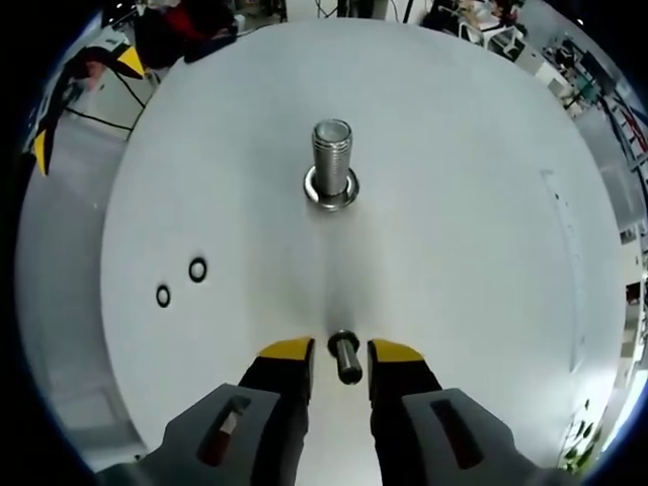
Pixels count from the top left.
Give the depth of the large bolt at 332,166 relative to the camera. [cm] 10.6
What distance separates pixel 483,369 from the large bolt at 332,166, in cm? 18.9
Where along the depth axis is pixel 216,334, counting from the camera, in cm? 13.0
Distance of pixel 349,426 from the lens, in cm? 11.5
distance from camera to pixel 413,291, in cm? 13.9
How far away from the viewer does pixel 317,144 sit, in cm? 9.3
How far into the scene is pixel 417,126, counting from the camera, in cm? 17.3
